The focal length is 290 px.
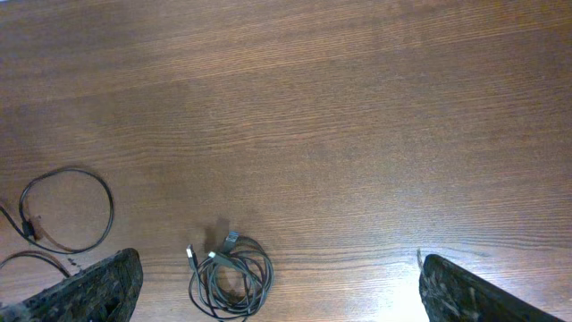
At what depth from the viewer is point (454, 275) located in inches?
3.03

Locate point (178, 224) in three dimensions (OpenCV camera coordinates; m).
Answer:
(-0.144, 0.089, 0.395)

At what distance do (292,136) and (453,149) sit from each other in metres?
0.206

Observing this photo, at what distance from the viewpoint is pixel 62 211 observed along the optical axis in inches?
16.08

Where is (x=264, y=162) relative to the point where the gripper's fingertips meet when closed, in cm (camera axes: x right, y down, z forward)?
(-2.5, -3.2, 29.1)

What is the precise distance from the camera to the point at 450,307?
7.9 cm

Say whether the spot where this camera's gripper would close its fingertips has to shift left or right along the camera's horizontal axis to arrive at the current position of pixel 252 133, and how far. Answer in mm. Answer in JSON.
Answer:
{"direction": "left", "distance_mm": 41}

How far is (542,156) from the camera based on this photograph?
1.178ft

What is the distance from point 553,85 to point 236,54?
40.4 centimetres

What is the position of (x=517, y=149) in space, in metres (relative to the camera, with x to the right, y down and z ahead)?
(0.295, -0.013, 0.361)

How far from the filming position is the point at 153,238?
1.306ft

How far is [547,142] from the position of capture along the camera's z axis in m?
0.359

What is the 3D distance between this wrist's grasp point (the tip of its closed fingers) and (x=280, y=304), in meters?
0.330

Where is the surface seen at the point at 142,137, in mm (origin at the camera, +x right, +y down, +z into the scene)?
(-195, -31, 399)

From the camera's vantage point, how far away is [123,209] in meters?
0.401

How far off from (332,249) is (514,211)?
23.3cm

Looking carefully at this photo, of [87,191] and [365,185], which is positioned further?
[87,191]

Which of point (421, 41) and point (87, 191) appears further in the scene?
point (87, 191)

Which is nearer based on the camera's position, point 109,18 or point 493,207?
point 493,207

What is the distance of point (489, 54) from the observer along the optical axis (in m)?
0.364

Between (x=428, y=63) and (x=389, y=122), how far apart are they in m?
0.091

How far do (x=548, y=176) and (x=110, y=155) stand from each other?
0.575 metres

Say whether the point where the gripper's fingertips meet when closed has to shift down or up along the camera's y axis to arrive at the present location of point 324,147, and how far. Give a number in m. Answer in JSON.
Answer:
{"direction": "up", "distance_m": 0.052}

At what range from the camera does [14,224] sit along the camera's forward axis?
41.4 cm

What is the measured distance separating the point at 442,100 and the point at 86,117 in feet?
1.586
